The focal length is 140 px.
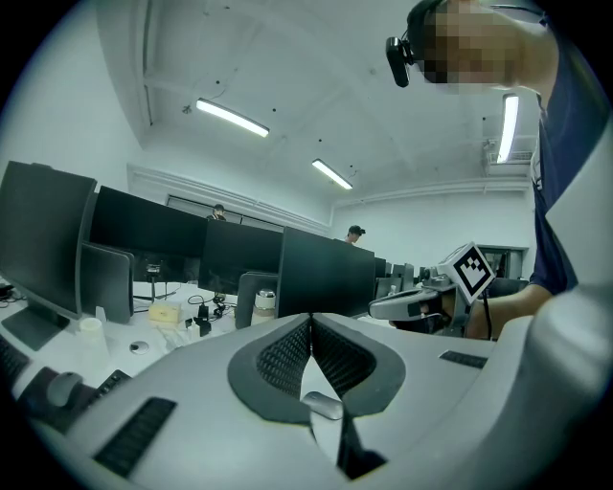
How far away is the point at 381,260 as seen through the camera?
1.54 metres

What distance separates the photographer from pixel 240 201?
296.2 centimetres

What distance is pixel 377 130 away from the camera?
6.814 feet

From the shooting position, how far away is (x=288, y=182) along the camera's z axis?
12.065ft

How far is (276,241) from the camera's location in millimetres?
775

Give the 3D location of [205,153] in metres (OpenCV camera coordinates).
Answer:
(-2.166, -1.919, 2.399)

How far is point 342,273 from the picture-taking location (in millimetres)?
545

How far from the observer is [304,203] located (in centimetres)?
399.8

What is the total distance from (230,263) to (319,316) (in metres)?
0.71

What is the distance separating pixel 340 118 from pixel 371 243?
2.85 meters

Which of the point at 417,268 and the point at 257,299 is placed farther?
the point at 417,268

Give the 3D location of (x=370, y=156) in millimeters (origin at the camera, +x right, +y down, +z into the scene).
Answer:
(1365, -1920, 2749)

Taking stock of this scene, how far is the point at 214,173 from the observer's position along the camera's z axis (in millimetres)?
2568

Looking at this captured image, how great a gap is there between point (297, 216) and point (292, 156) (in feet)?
4.95

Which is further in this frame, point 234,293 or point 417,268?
point 417,268

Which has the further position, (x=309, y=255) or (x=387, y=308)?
(x=309, y=255)

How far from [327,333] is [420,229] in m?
3.64

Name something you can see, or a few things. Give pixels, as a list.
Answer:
- mouse (324, 407)
